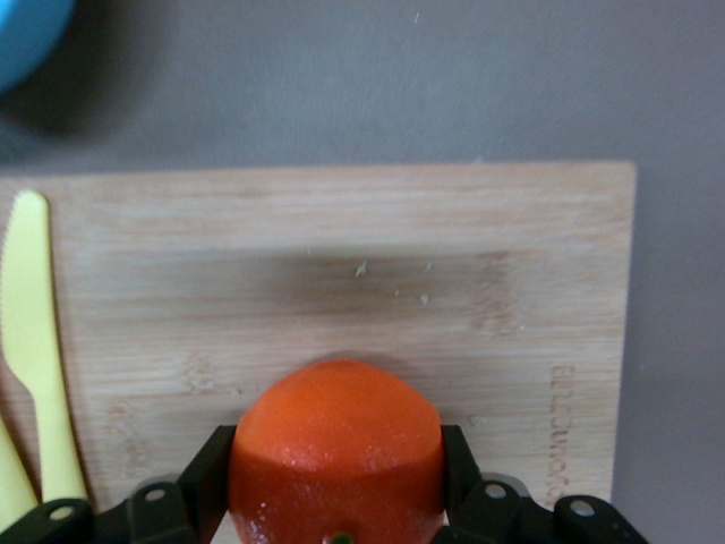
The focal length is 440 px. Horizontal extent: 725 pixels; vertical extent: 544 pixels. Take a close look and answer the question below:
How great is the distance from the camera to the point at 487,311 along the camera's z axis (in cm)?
18.0

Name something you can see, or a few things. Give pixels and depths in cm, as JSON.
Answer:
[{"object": "board", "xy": [340, 251], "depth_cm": 17.4}, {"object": "orange", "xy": [335, 438], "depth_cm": 12.5}]

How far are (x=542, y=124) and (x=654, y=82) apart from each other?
49 mm

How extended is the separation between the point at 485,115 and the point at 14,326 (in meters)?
0.207

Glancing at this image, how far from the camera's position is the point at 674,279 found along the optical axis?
19.3 centimetres

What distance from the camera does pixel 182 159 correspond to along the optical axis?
17.8 centimetres

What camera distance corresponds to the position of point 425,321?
180 millimetres

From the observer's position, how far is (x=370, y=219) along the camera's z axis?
17.2 centimetres

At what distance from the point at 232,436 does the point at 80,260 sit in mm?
94

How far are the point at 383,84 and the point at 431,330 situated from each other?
10.1 centimetres

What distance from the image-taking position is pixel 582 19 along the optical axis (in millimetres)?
174

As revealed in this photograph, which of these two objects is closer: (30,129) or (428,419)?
(428,419)

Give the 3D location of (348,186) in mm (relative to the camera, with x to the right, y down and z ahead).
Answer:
(-7, -35, 170)

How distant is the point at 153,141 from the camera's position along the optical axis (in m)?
0.177

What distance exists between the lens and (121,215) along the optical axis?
169 millimetres

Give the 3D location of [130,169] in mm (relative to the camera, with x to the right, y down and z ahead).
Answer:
(-96, -44, 178)

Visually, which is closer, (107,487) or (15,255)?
(15,255)
